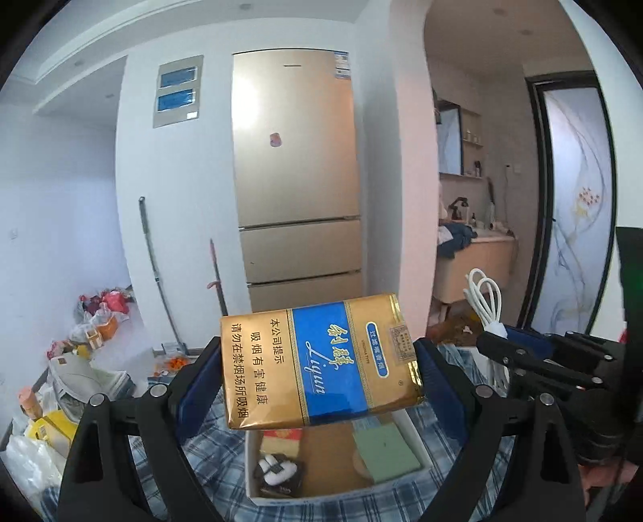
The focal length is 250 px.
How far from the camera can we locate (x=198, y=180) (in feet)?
4.274

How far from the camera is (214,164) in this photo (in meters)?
1.297

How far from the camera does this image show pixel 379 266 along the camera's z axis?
60.52 inches

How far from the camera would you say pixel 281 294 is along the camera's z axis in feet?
3.572

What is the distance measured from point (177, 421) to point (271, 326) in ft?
0.193

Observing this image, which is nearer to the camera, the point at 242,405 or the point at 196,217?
the point at 242,405

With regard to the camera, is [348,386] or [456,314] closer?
[348,386]

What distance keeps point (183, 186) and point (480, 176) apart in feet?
7.312

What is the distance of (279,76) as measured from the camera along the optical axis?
791 millimetres

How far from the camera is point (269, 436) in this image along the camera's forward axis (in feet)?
1.003

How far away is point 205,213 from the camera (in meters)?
1.374

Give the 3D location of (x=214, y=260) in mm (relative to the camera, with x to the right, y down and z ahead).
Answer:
(-538, -51, 1162)

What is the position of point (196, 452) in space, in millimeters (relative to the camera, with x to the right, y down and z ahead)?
(-189, 274, 261)

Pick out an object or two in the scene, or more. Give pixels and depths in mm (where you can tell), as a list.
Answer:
- cardboard box (333, 461): 283 mm
- cable (484, 299)

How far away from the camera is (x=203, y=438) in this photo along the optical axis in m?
0.294

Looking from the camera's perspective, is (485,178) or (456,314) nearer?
(485,178)

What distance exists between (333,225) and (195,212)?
900 mm

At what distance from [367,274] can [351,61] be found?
5.139 ft
